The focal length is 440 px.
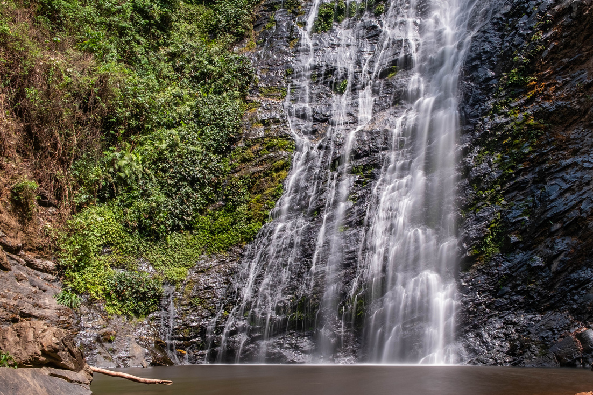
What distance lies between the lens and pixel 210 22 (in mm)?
23808

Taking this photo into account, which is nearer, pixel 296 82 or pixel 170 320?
pixel 170 320

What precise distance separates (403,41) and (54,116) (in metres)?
13.2

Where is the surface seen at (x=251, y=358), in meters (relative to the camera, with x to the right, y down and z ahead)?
(-1.24, 4.60, 12.59)

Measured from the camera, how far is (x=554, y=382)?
650cm

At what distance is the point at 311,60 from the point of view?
2070 centimetres

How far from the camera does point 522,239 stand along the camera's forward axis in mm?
10584

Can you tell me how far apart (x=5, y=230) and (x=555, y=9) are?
1704 cm

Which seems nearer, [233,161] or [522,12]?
[522,12]

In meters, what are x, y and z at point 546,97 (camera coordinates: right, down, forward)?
(7.16, -2.85, 12.21)

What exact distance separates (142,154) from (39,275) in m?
5.85

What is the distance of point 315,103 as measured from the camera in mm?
19096

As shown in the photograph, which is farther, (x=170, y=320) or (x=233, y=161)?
(x=233, y=161)

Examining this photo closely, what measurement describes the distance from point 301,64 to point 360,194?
8864 mm

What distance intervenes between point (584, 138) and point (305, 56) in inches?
523

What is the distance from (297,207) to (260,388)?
28.3 feet

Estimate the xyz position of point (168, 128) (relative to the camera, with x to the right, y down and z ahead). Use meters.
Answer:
(-5.06, -2.73, 18.56)

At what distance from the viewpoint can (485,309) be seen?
1019 cm

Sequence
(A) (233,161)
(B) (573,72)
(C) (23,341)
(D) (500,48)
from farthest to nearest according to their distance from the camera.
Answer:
(A) (233,161), (D) (500,48), (B) (573,72), (C) (23,341)

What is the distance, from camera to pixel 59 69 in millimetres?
15585

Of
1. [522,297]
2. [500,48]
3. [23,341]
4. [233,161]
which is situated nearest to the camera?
[23,341]

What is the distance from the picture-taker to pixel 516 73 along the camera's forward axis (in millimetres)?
13374

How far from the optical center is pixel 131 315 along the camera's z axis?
44.3 ft
